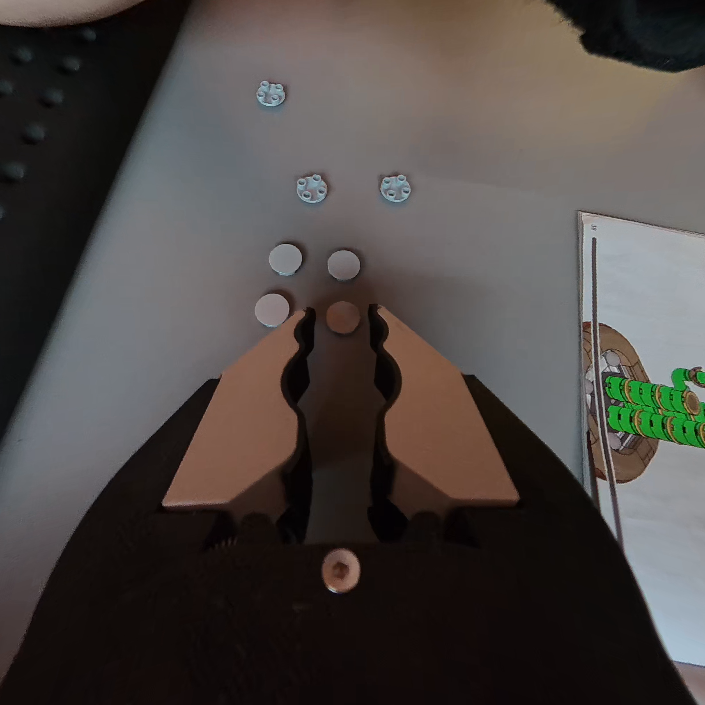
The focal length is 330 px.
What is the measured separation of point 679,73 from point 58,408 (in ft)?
1.31

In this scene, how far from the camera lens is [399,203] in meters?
0.17

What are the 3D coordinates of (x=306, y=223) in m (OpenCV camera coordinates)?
(-0.023, -0.066, 0.166)

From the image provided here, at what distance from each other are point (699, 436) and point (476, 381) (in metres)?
0.14

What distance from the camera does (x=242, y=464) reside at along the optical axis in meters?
0.07

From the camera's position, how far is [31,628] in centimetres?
4.9

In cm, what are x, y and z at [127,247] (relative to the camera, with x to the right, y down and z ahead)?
(-10.8, -5.1, 15.6)

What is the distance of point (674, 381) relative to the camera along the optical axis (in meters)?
0.16

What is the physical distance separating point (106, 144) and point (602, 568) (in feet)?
0.77

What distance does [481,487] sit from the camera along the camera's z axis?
67mm

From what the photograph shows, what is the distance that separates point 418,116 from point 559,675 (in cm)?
22.9

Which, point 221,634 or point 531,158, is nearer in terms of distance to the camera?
point 221,634

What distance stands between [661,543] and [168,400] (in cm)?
21.0

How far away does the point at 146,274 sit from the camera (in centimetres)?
15.4

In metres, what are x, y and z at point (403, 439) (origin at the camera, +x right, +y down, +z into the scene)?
(0.012, 0.020, 0.077)

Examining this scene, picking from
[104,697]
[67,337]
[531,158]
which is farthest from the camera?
[531,158]

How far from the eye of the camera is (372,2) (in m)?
0.21

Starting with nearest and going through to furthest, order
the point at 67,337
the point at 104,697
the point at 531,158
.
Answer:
the point at 104,697, the point at 67,337, the point at 531,158

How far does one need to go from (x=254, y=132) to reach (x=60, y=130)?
8.8cm

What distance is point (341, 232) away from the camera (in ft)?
0.55

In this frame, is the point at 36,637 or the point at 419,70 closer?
the point at 36,637

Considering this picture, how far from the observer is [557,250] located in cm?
17.3
